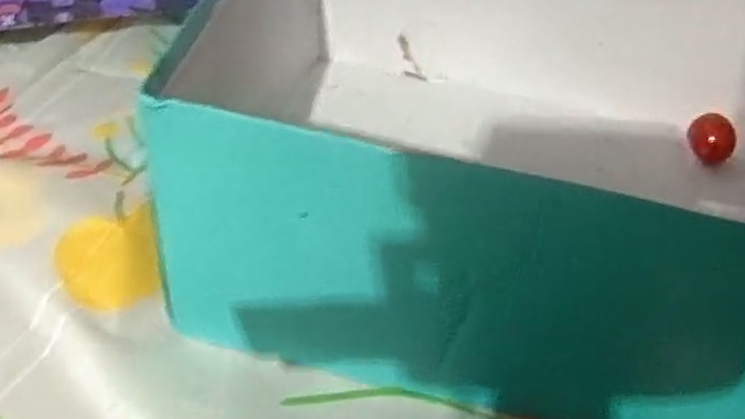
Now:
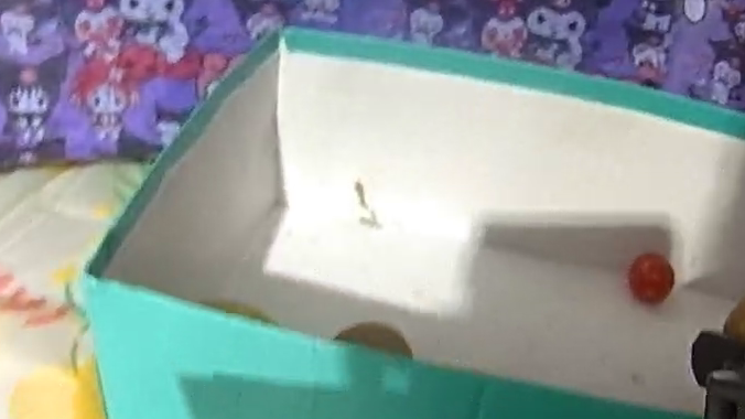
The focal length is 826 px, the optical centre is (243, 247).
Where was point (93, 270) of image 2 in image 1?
[149, 90]
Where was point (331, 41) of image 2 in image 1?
out of view
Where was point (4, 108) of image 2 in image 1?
out of view
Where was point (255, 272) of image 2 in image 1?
[300, 123]
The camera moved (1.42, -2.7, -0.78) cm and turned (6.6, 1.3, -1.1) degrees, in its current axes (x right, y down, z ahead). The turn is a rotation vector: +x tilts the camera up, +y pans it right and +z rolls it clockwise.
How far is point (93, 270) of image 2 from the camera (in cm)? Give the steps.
In image 1: (149, 90)
Lens distortion: small
Corrected for the turn = (149, 90) rotated by (-6.6, -1.3, 1.1) degrees = (134, 185)
Disparity in y = 185 − 270 = -85 px
Pixels from centre = 185 − 247 = -62 px
Depth = (focal length × move down − pixels from centre × move ahead) ÷ disparity = (826 × (-2.7) − (-62) × (-0.78)) ÷ (-85) = (-2230.2 − 48.36) ÷ (-85) = -2278.56 ÷ (-85) = 26.8 cm
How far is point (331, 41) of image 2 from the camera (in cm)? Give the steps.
In image 1: out of view, so can't triangulate
Depth by eye ≈ 40.3 cm
